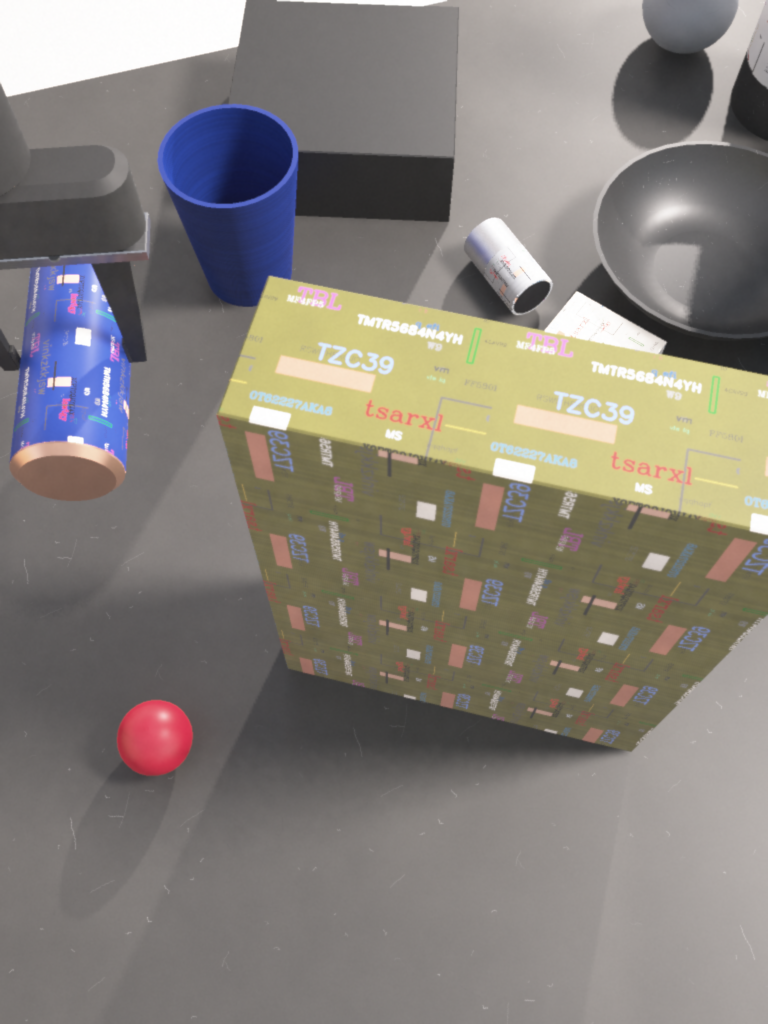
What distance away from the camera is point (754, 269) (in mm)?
703

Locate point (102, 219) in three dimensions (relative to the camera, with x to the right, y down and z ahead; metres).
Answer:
(-0.113, -0.117, 0.402)

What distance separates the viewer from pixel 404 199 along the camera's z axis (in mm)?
708

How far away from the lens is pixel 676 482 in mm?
317

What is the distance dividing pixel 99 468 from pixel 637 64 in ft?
1.89

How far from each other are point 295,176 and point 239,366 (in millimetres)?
317

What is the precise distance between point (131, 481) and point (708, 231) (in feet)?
1.45

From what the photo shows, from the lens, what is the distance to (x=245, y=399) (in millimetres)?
330

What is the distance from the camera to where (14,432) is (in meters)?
0.47

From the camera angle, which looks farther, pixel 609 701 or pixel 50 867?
pixel 50 867

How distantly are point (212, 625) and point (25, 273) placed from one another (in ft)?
0.99

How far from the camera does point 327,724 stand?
0.56 meters

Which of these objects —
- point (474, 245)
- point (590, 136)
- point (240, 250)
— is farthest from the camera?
point (590, 136)

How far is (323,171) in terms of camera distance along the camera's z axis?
0.69m

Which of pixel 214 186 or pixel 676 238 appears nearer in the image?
pixel 214 186

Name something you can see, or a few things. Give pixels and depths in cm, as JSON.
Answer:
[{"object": "ball", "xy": [154, 738], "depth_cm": 52.2}, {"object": "battery", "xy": [507, 266], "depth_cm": 67.0}]

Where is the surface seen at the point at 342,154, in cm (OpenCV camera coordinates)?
(-2.8, -24.0, 67.3)

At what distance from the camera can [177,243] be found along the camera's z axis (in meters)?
0.72
